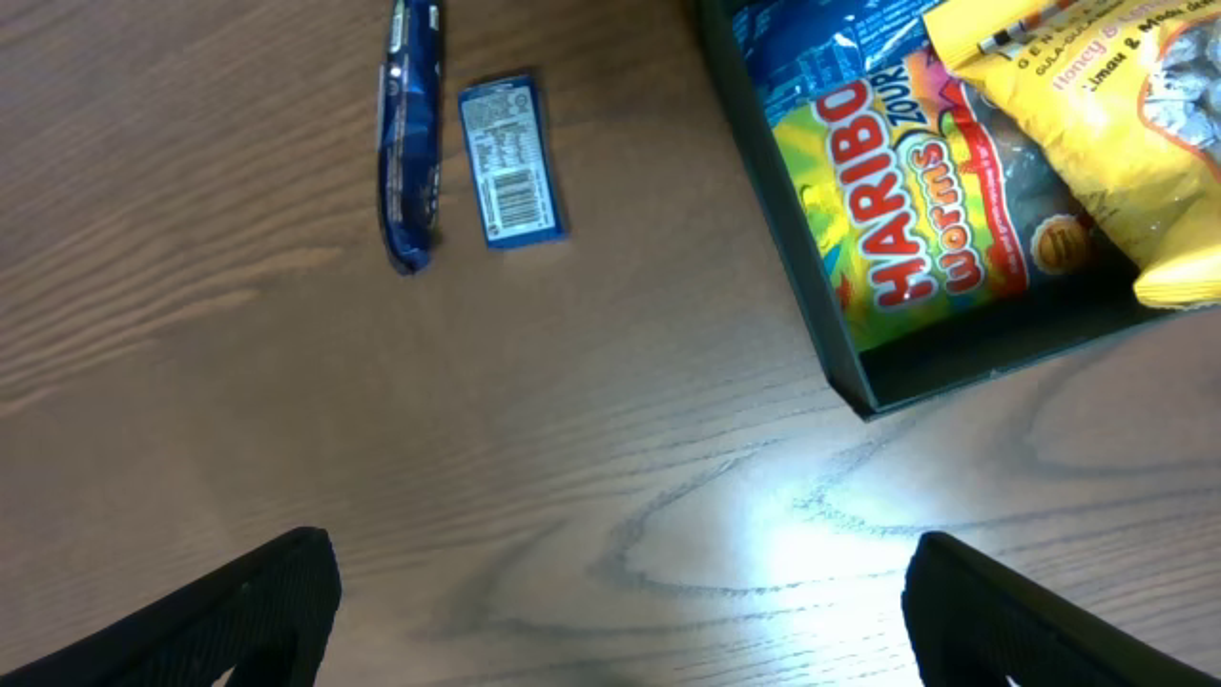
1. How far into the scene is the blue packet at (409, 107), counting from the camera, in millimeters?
301 millimeters
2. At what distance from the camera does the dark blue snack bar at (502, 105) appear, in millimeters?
295 millimeters
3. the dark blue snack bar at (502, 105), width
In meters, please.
0.038 meters
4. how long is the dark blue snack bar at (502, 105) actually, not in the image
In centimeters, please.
7.7 centimeters
